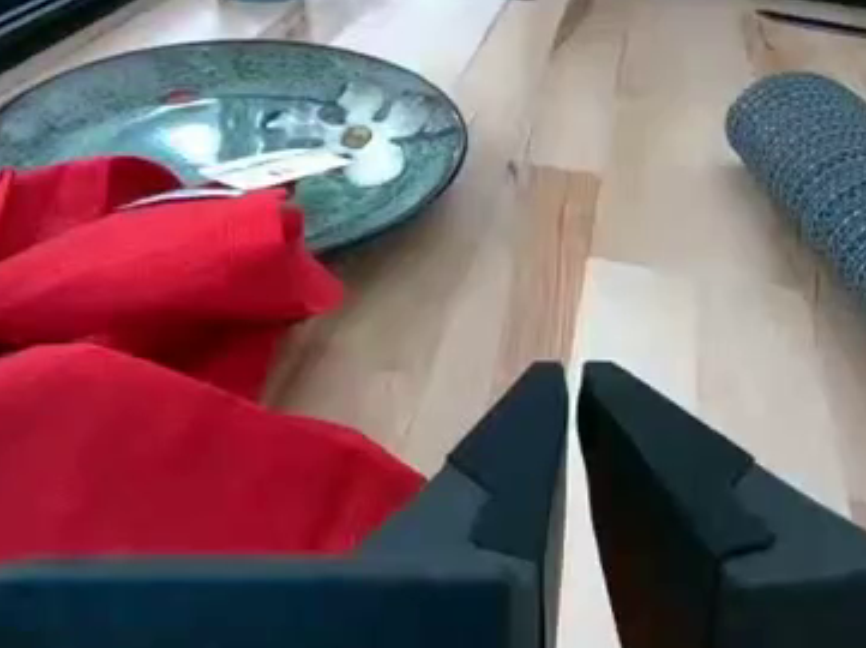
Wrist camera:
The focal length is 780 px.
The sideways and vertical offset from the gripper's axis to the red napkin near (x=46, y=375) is 12 centimeters left and 4 centimeters down.
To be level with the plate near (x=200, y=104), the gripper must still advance 27 centimeters.
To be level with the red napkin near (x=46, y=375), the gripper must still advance 7 centimeters.
